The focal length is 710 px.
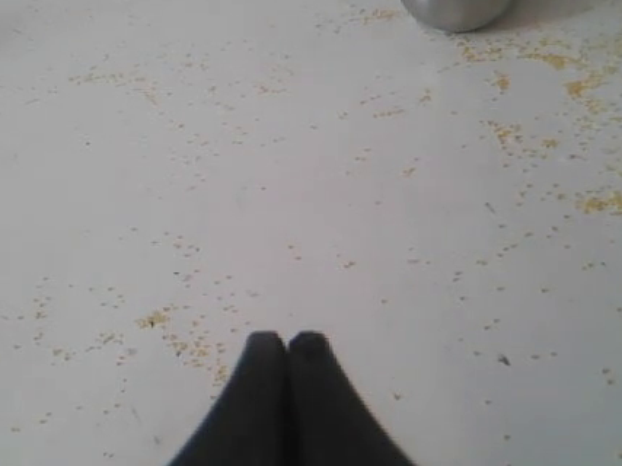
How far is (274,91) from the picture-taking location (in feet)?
1.346

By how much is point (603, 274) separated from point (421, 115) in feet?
0.417

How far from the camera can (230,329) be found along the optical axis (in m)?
0.294

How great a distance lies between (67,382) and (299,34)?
0.258m

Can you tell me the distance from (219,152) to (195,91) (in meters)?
0.067

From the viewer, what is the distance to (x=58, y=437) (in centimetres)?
27.5

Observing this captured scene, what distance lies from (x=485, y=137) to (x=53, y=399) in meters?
0.224

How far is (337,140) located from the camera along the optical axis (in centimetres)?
36.6

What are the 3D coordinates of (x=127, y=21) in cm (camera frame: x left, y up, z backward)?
(13.5, 15.6, -51.5)

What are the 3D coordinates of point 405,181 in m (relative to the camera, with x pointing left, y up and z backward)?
(-0.044, 0.024, -0.335)

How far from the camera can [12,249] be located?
14.20 inches

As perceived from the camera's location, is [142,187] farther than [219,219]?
Yes

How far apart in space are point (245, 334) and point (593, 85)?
8.17 inches

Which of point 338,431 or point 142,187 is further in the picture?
point 142,187

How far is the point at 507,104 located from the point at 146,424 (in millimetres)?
225

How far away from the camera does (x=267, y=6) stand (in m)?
0.482

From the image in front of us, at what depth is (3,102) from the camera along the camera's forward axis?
47.1 cm

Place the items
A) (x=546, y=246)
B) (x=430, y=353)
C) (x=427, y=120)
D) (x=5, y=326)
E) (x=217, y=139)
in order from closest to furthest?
(x=430, y=353), (x=546, y=246), (x=5, y=326), (x=427, y=120), (x=217, y=139)

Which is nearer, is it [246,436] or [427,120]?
[246,436]

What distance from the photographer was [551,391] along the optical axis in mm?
249

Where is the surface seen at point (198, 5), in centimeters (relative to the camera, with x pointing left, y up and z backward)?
(8.1, 16.4, -50.6)

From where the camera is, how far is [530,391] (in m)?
0.250

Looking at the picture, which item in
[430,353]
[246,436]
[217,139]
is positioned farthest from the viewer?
[217,139]
